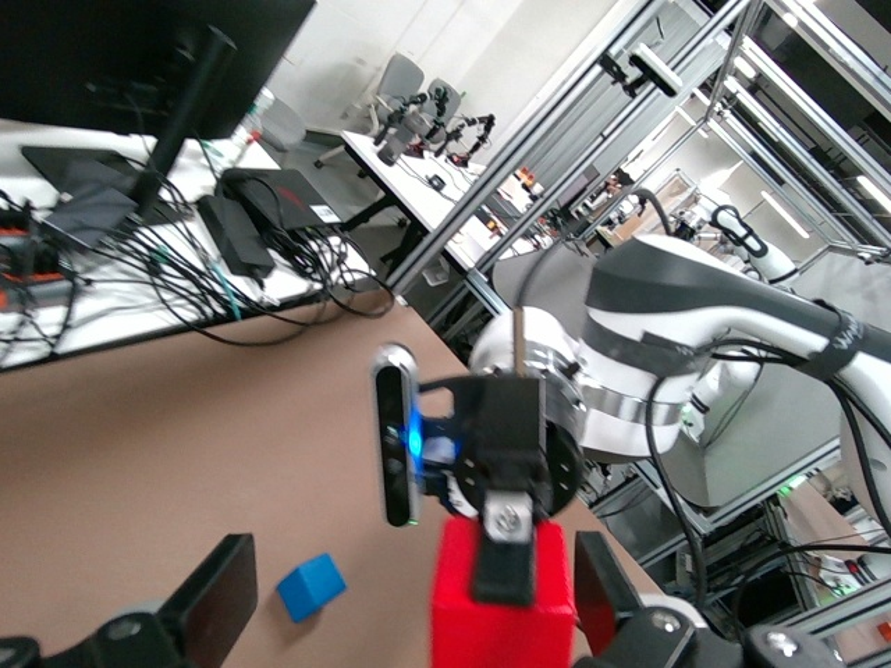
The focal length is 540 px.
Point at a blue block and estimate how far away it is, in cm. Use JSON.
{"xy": [313, 583], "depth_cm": 63.0}
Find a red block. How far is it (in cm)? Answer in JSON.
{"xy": [475, 633], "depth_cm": 23.5}
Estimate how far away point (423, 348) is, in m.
1.302
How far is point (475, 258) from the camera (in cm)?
202.8
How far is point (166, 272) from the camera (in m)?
0.868
